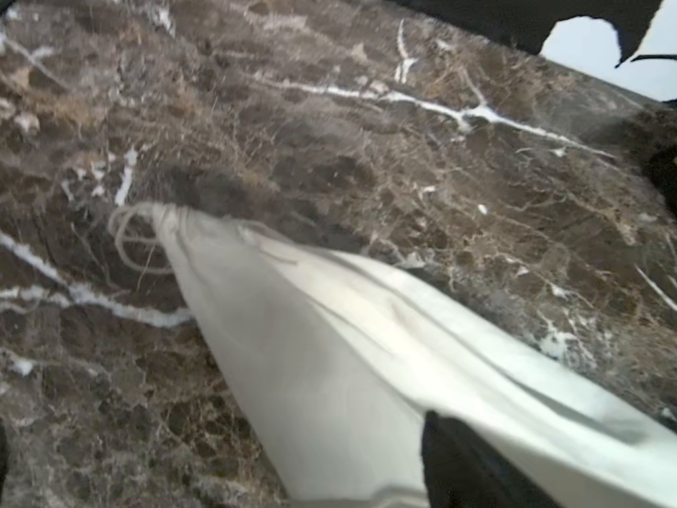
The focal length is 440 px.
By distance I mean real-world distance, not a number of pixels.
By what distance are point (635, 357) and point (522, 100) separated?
184mm

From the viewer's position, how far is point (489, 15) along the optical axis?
44.0 cm

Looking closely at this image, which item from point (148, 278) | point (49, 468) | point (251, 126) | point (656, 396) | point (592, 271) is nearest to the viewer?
point (49, 468)

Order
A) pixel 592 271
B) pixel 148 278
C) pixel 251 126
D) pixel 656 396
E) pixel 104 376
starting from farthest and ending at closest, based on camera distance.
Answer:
pixel 592 271, pixel 656 396, pixel 251 126, pixel 148 278, pixel 104 376

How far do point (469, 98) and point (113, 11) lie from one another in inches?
11.12

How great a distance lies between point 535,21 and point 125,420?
455mm

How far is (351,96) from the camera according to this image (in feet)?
1.090

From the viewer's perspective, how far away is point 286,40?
0.331 meters

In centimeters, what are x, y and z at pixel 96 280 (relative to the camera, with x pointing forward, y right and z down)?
(21.1, -12.5, 1.5)

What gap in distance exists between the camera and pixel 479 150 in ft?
1.168

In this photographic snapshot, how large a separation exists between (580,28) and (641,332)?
10.09 inches

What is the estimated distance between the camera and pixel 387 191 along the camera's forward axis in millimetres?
309

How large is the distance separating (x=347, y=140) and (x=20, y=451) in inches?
9.90

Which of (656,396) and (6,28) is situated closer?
(6,28)

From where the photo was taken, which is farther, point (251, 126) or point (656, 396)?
point (656, 396)

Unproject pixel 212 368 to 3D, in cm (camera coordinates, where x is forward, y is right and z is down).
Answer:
(22.2, -6.4, 5.3)

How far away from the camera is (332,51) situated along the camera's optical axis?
1.130ft

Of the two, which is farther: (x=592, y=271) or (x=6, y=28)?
(x=592, y=271)

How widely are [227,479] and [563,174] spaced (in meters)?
0.307

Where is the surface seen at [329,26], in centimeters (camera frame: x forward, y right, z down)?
(35.5, -0.7, -17.4)

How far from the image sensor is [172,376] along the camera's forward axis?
212 millimetres

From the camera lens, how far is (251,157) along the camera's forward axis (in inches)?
10.95

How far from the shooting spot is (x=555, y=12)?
0.436m
